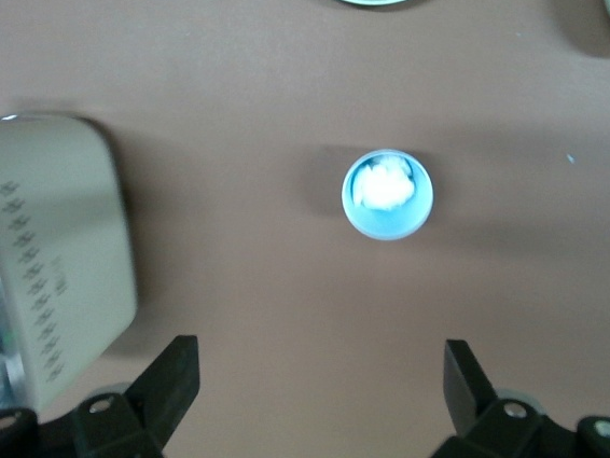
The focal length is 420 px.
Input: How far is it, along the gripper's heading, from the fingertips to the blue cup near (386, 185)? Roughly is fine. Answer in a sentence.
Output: The approach-axis offset between the TCP and the blue cup near (386, 185) is 9 in.
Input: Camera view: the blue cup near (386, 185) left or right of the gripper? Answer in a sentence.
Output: To bring the tool in line with the blue cup near (386, 185), nudge it right.
